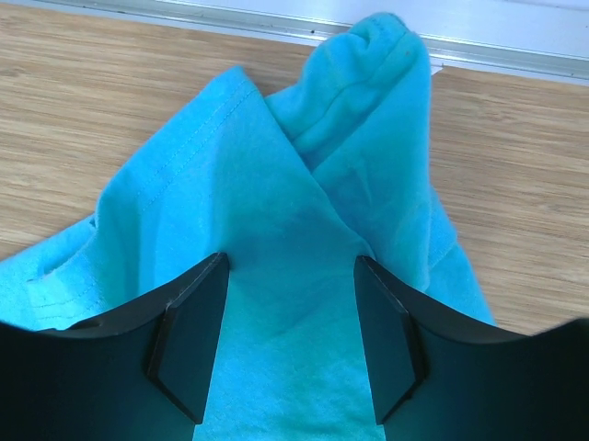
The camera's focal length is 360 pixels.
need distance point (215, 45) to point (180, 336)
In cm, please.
Roughly 12.8 centimeters.
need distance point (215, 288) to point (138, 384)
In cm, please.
Roughly 6.0 centimeters.
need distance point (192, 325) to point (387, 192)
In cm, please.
Roughly 8.8 centimeters.
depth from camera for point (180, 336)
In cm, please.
Roughly 9.0 centimeters.
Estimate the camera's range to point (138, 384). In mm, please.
Roughly 67 millimeters.
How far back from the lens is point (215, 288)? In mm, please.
Roughly 127 millimeters.
